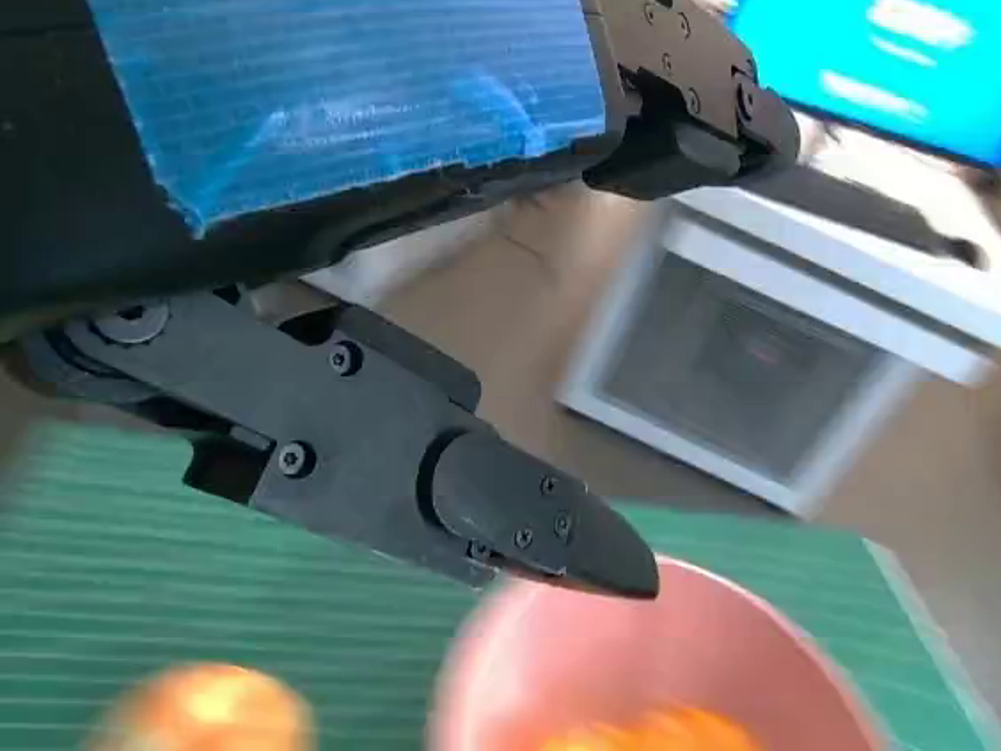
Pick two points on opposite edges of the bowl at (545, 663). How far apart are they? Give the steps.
Physical size ~ 19.0 cm
Edge pixels: (448, 654), (822, 654)
Size in the image = 822 - 448 = 374 px
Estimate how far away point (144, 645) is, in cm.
31.9
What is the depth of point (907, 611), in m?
0.515
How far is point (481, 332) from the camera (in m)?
1.775
